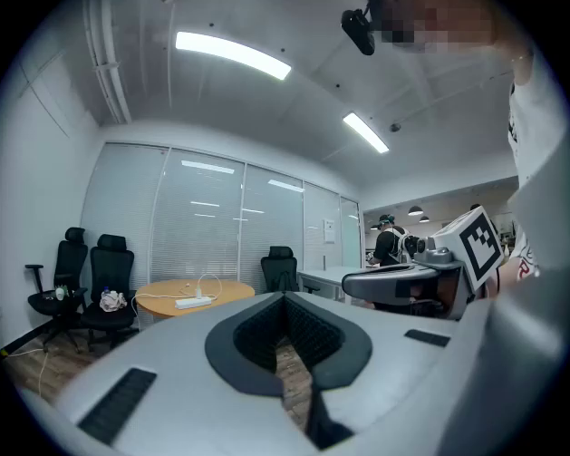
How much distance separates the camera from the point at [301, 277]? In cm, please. Looks like 208 centimetres.
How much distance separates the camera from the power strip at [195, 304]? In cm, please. Looks like 68 centimetres.
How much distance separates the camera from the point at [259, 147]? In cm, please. Looks like 206 centimetres.
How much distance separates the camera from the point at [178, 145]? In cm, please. Looks like 137 centimetres.
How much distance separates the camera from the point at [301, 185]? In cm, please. Looks like 241 centimetres.
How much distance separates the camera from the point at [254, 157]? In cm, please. Looks like 199 centimetres.
